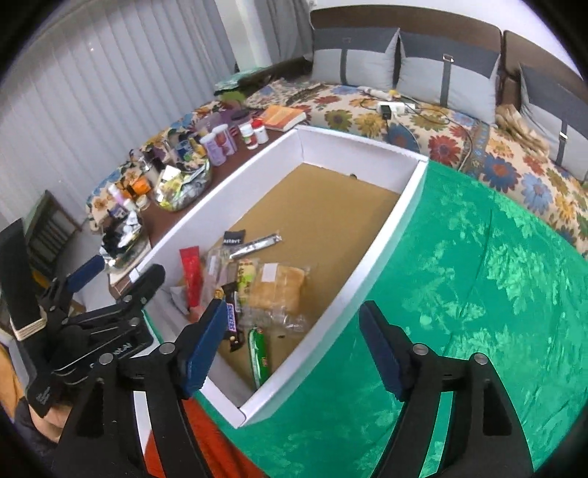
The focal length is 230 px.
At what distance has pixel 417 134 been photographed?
0.658 metres

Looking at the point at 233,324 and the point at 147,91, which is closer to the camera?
the point at 233,324

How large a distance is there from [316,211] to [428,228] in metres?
0.220

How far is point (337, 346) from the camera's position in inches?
11.33

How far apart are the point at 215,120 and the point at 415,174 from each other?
2.514ft

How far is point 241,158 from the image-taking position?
0.779 metres

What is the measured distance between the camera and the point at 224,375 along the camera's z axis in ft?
0.823

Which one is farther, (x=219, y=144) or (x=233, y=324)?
(x=219, y=144)

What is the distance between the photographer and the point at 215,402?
0.599 ft

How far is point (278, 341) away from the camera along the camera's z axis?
0.307m

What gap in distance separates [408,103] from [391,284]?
37.78 inches

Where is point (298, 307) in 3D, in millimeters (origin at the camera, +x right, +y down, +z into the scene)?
(11, 89, 310)

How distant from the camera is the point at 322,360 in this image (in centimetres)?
28.1

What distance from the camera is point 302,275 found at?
0.327 meters

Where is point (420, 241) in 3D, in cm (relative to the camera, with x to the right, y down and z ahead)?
(22.7, -0.5, 35.0)

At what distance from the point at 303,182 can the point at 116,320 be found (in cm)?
45.2

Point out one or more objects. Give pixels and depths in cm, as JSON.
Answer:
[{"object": "green sausage", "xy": [259, 353], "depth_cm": 28.6}, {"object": "floral cover", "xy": [441, 125], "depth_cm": 66.6}]

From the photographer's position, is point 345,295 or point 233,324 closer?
point 345,295
